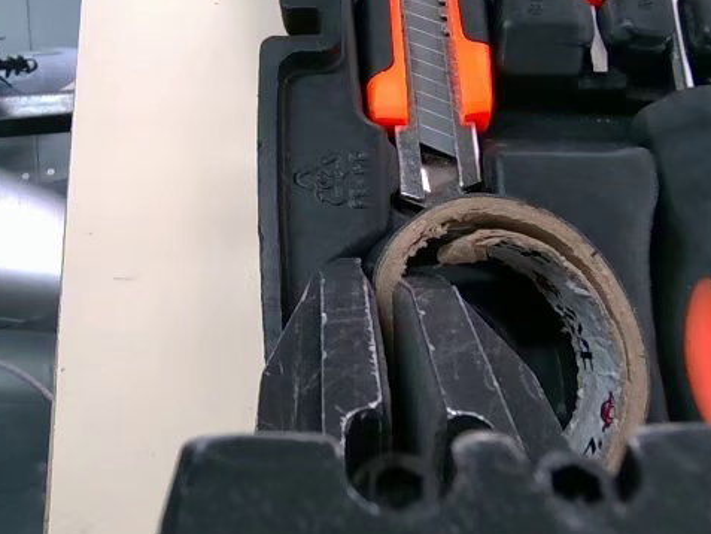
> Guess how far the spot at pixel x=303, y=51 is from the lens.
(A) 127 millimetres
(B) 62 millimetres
(A) 127 millimetres
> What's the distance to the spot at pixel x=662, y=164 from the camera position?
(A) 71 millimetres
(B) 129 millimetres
(B) 129 millimetres
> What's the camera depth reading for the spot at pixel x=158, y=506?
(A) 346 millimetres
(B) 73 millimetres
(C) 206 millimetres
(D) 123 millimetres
(D) 123 millimetres
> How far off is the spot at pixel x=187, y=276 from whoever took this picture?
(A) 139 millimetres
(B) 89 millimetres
(A) 139 millimetres
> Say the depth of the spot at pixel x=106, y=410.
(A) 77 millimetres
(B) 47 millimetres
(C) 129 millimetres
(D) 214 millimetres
(C) 129 millimetres
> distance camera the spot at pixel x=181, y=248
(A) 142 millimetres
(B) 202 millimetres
(A) 142 millimetres
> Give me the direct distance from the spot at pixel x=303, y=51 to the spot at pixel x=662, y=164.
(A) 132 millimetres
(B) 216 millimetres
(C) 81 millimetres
(C) 81 millimetres
